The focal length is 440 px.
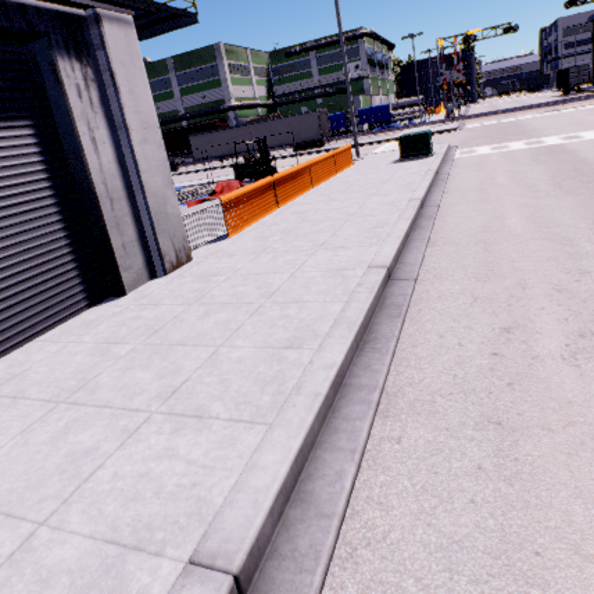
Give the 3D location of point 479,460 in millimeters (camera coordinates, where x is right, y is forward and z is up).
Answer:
(1359, 3493, -1193)

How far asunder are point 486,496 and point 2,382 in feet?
18.0

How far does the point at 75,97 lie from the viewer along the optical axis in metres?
6.93

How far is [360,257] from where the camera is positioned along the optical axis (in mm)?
7651

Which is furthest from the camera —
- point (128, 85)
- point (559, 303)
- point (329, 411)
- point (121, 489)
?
point (128, 85)

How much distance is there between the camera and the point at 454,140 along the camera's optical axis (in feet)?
88.1

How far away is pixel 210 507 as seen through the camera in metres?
3.18

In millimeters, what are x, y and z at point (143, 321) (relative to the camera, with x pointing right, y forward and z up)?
(-2287, 6656, -330)

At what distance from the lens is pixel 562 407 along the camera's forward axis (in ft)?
12.6

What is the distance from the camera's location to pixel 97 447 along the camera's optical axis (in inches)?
158

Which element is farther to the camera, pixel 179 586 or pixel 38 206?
pixel 38 206

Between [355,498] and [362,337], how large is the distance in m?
2.26

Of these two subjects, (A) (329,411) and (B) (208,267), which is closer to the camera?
(A) (329,411)

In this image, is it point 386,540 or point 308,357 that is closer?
point 386,540

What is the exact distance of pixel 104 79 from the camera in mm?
7437

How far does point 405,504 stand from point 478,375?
66.8 inches

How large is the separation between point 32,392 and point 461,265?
6.22 m

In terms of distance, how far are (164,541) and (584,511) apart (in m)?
2.65

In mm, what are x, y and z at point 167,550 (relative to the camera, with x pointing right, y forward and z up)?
(-806, 2927, -1543)

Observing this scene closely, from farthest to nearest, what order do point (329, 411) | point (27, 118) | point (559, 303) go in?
1. point (27, 118)
2. point (559, 303)
3. point (329, 411)

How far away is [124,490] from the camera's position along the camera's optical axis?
11.4 feet

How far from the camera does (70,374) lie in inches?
215

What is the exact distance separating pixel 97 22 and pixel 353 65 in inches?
2684
